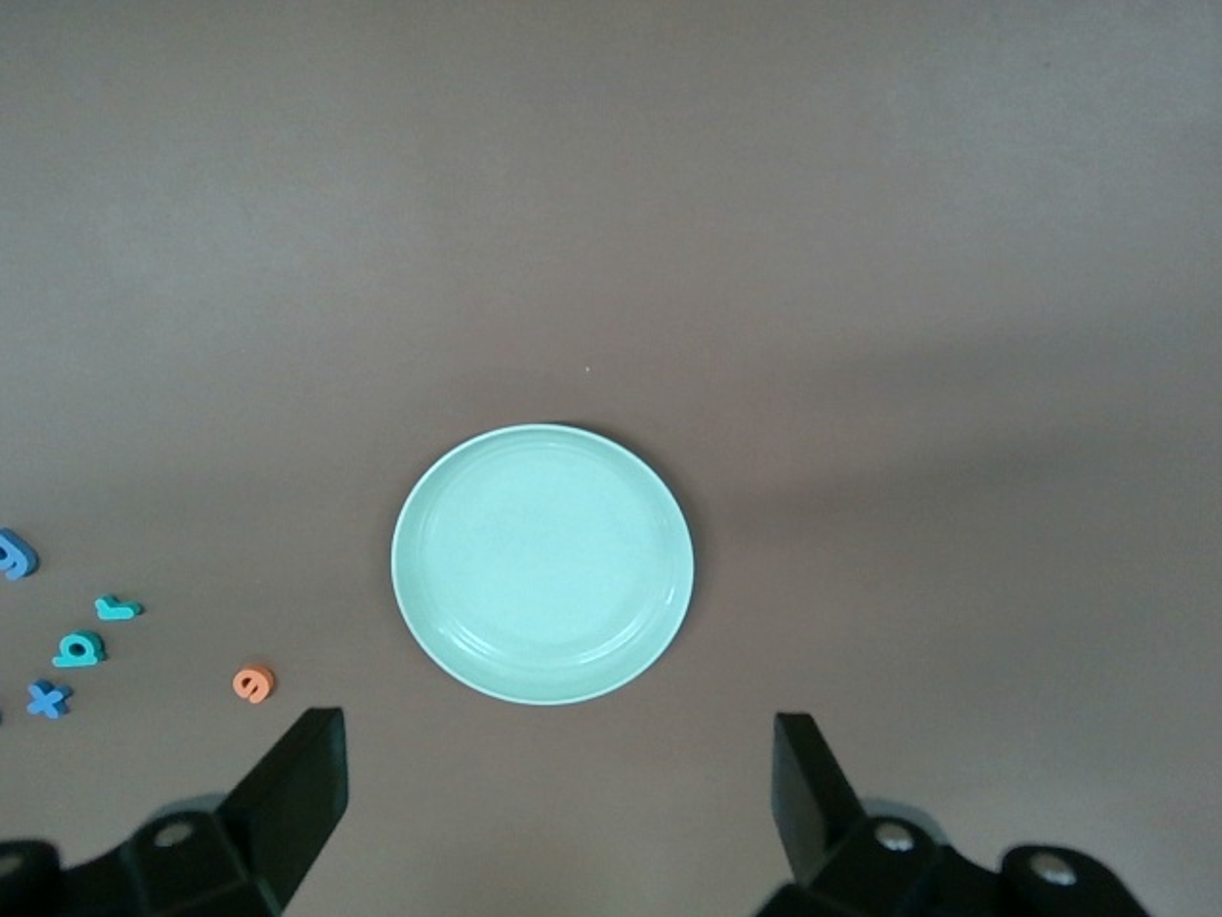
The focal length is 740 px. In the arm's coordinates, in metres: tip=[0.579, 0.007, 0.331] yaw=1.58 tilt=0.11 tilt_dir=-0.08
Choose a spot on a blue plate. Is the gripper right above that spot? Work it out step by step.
Blue plate: at (545, 564)
Where the gripper would land: (598, 444)
Offset right in the image ~ -0.039 m
Offset up in the image ~ -0.088 m
Image right, in the arm's axes = (cos(yaw), sin(yaw)) = (cos(1.58), sin(1.58)) = (-0.009, 1.000)
Image up, in the arm's axes = (-sin(yaw), cos(yaw)) = (-1.000, -0.009)
Move = offset right * image right + offset up * image up = -0.039 * (-0.009, 1.000) + (-0.088) * (-1.000, -0.009) = (0.088, -0.038) m
Target = tip + move = (0.579, 0.007) + (0.088, -0.038) = (0.667, -0.031) m
Length of the move = sqrt(0.088**2 + (-0.038)**2) = 0.096 m
Lined up (within 0.02 m)? 0.096 >= 0.02, so no
